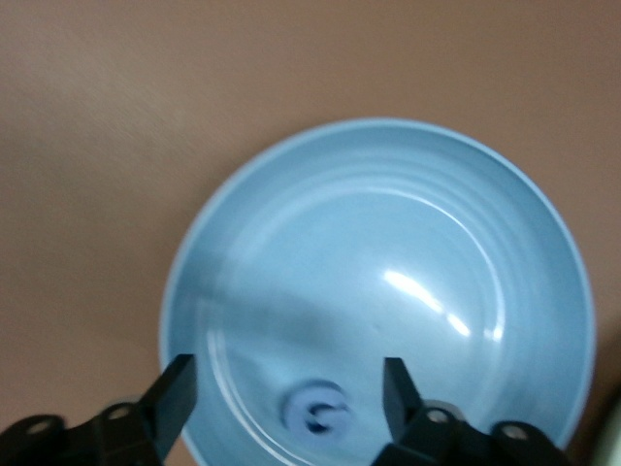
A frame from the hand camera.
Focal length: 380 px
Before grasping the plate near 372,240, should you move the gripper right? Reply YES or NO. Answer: YES.
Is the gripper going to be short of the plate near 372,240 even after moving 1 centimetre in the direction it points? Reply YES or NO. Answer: YES.
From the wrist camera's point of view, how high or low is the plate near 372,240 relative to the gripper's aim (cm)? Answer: Offset is 6 centimetres up.
